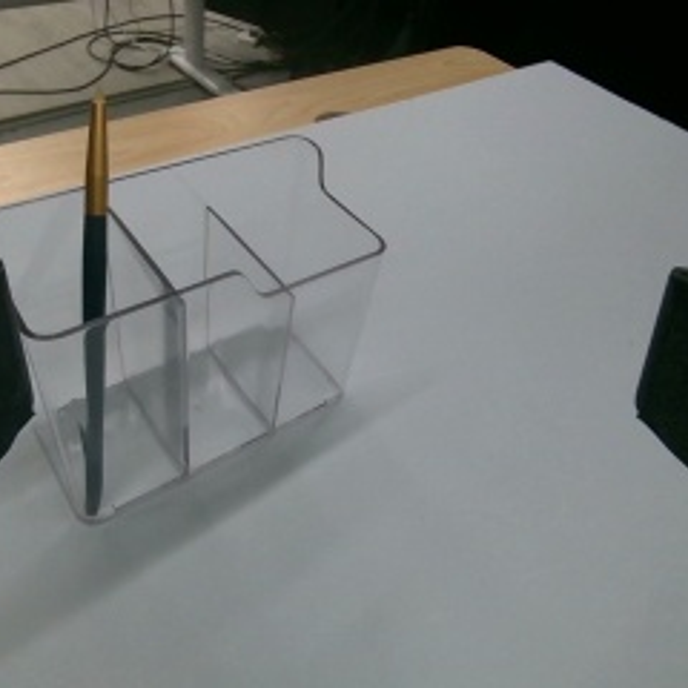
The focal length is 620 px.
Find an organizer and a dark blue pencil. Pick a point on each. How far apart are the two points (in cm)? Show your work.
Organizer: at (245, 256), depth ≈ 23.0 cm
Dark blue pencil: at (98, 136), depth ≈ 19.8 cm
Gap in the image plane ≈ 5.6 cm
Depth gap = 23.0 - 19.8 = 3.2 cm
Distance = √(gap in the image plane² + depth gap²) = √(5.6² + 3.2²) = 6.4 cm
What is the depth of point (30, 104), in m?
1.782
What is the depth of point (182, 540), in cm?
23.2
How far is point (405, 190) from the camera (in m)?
0.419
